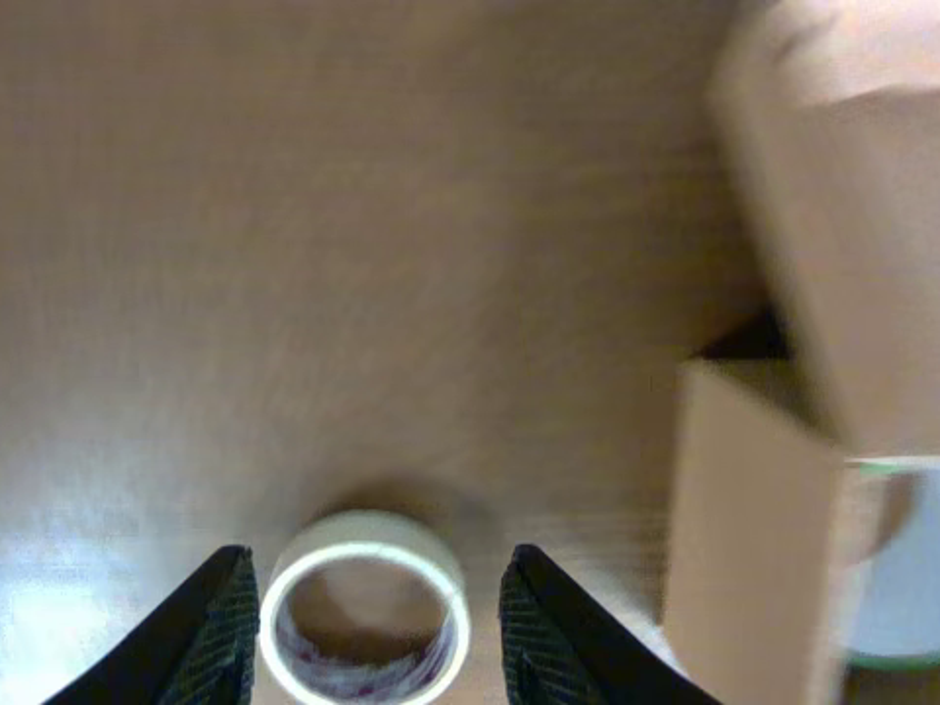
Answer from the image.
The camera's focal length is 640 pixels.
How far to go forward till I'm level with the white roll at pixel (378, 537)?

133 millimeters.

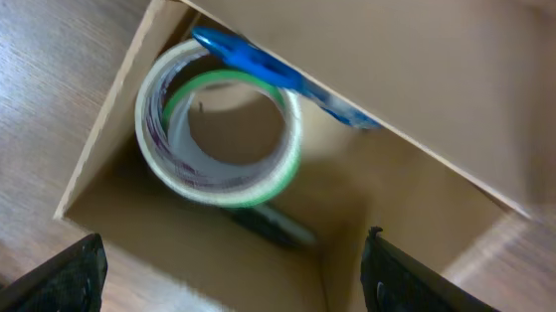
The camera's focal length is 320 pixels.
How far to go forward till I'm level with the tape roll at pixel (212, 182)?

92 millimeters.

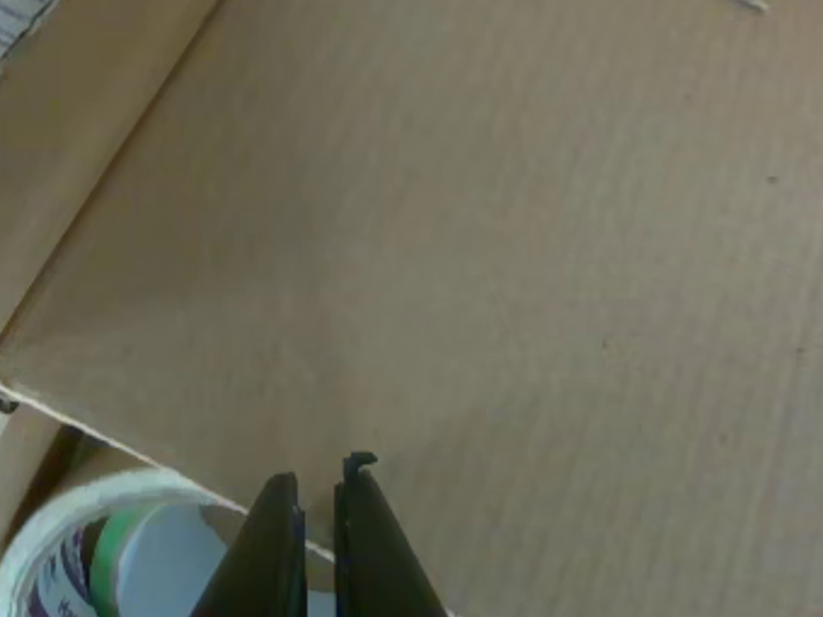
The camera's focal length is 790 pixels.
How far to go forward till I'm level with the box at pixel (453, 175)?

35 millimeters.

